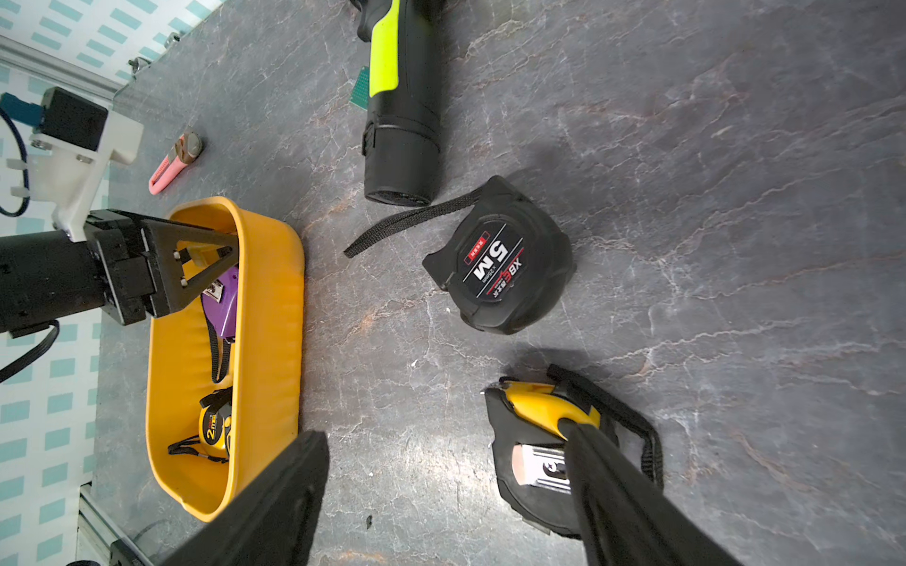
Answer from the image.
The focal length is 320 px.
[request] In the wrist image, what vertical offset does the tape measure at (505, 266) have from the end effector's pointing axis? Report lengths in centimeters.
[reply] Up: 1.9 cm.
[request] how far do the fingers have to go forward to get to the tape measure at (505, 266)
A) 8.5 cm
B) 4.2 cm
[reply] A) 8.5 cm
[request] Which way must you shift to be aligned with the tape measure at (505, 266): left or right?
A) left
B) right
[reply] B) right
